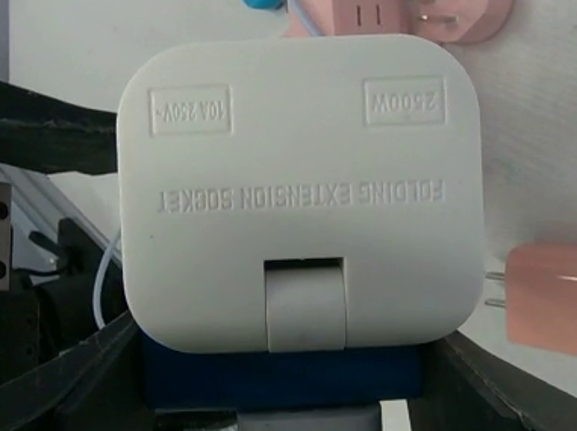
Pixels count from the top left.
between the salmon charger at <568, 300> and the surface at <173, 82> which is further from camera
The salmon charger at <568, 300>
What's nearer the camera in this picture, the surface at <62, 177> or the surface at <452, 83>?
The surface at <452, 83>
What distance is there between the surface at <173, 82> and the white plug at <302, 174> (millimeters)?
Roughly 27 millimetres
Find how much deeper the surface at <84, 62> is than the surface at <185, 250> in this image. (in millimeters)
Roughly 412 millimetres
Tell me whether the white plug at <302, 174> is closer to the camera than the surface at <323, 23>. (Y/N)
Y
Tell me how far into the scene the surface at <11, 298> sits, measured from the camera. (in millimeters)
Roughly 187 millimetres
